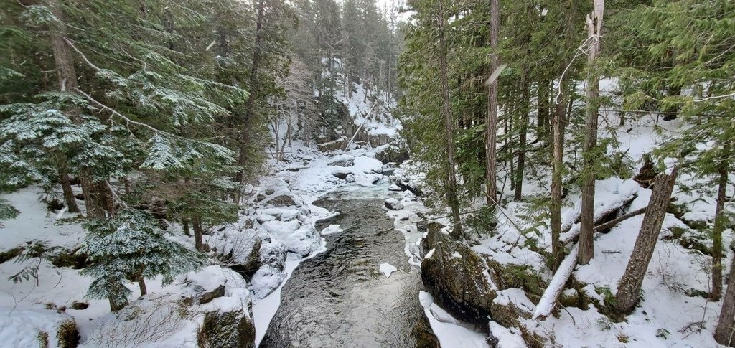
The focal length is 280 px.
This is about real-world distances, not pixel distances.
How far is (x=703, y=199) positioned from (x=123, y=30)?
1336 centimetres

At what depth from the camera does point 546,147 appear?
30.4ft

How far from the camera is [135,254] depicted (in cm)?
491

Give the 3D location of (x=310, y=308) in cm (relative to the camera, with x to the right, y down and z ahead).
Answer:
(-182, 431, 884)

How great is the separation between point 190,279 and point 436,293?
7.32 meters

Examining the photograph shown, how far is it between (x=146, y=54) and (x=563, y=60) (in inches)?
355

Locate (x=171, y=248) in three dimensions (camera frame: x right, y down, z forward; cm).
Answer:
(-377, 143, 532)

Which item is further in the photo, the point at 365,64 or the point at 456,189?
the point at 365,64

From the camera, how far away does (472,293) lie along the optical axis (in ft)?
26.1

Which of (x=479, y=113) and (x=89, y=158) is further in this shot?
(x=479, y=113)

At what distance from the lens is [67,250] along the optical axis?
22.0 ft

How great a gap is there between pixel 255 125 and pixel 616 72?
459 inches

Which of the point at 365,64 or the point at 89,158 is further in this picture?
the point at 365,64

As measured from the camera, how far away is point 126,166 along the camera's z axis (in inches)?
199

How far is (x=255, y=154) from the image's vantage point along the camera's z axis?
1237 centimetres

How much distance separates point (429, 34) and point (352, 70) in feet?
124

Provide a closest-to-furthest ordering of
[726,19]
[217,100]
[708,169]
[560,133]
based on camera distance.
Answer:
[726,19]
[708,169]
[560,133]
[217,100]

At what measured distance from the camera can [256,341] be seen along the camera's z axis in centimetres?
750

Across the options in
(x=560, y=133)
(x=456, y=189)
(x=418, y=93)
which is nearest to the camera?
(x=560, y=133)

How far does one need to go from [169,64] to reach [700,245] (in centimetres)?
1198

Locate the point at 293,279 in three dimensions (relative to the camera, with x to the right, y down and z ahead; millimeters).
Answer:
(-2789, 4000, 10508)

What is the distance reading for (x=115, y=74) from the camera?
5.02m

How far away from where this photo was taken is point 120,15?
6.53 metres
